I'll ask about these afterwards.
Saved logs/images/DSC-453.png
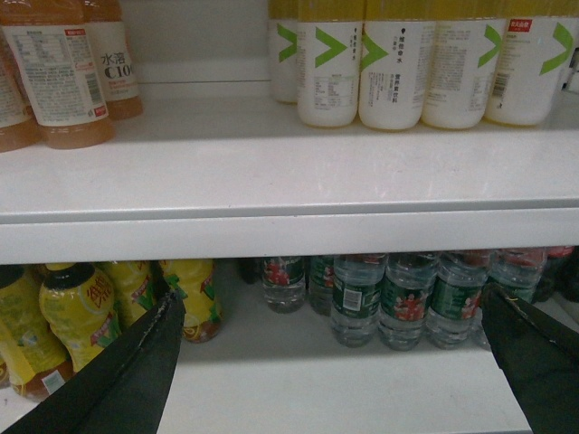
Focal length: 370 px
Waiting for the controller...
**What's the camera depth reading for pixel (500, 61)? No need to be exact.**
14 inches

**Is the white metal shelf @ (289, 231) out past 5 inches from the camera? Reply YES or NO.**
YES

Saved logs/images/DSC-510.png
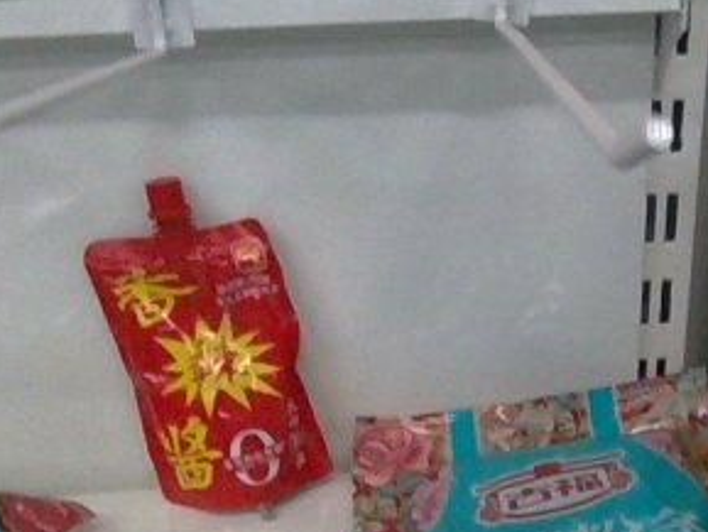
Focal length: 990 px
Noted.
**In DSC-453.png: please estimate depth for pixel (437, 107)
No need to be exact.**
14 inches

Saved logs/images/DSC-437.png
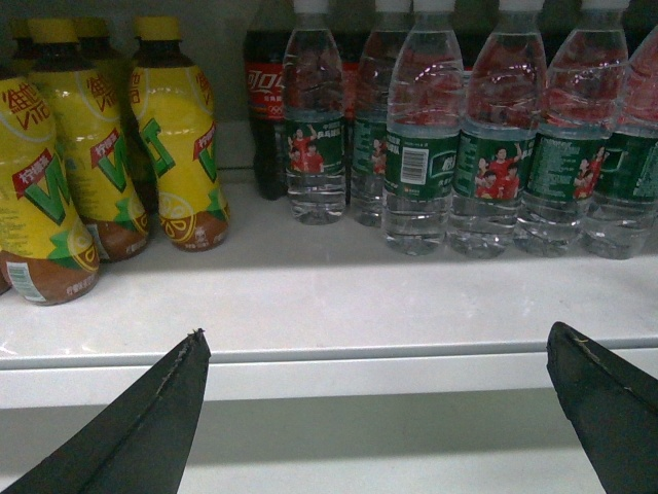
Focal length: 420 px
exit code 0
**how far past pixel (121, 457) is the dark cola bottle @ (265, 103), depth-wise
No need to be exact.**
15 inches

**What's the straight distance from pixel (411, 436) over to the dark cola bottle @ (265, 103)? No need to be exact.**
17 inches

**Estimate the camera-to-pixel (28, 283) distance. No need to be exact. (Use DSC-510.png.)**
21 inches

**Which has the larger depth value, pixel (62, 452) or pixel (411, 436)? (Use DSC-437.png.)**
pixel (411, 436)

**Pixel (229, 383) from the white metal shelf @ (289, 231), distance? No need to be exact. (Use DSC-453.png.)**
12 inches

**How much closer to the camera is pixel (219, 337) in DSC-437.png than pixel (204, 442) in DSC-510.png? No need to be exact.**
9 inches

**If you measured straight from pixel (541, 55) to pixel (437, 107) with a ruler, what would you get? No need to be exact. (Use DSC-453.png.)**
4 inches

